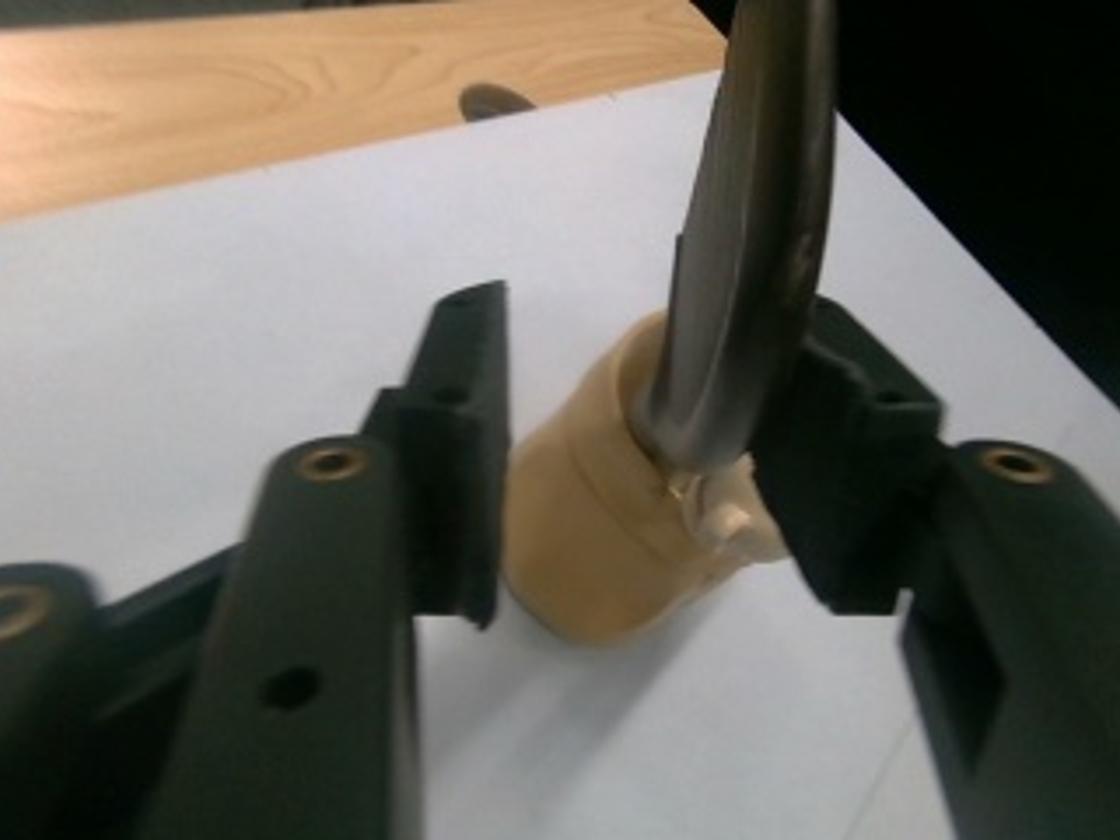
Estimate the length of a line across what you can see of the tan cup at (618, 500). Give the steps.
Physical size ≈ 6.3 cm
Edge pixels: (568, 403), (675, 612)
Size in pixels = √((675 − 568)² + (612 − 403)²) = 235 px
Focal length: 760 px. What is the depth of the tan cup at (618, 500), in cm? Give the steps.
Depth = focal length × physical size / size in pixels = 760 × 6.3 / 235 = 20.4 cm
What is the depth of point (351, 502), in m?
0.07
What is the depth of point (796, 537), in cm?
10.0
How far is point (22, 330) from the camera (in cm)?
20.6
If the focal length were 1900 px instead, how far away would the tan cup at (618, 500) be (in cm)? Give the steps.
Depth = focal length × physical size / size in pixels = 1900 × 6.3 / 235 = 50.9 cm
